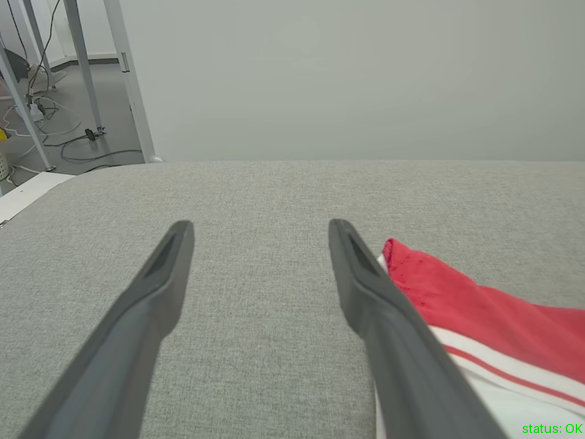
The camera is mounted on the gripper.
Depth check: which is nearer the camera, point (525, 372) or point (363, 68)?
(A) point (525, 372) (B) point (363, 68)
(A) point (525, 372)
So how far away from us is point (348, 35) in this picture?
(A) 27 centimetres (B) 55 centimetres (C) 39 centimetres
(B) 55 centimetres
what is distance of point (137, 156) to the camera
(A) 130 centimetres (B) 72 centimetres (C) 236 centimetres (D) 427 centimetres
(A) 130 centimetres
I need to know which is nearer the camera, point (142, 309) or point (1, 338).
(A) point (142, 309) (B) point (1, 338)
(A) point (142, 309)
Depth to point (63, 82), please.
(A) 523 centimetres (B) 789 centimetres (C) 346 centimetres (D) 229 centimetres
(D) 229 centimetres
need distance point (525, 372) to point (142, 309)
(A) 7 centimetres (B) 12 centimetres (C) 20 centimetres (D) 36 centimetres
(C) 20 centimetres
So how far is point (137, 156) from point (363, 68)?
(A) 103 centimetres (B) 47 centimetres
(A) 103 centimetres
